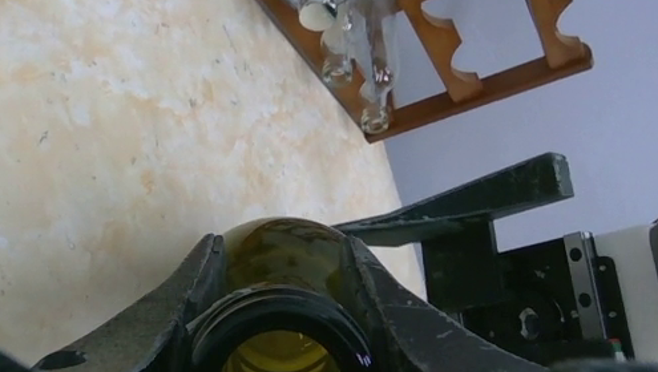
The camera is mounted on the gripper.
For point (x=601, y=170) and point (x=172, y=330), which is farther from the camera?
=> point (x=601, y=170)
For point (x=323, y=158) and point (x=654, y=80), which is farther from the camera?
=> point (x=654, y=80)
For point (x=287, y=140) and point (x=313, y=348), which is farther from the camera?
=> point (x=287, y=140)
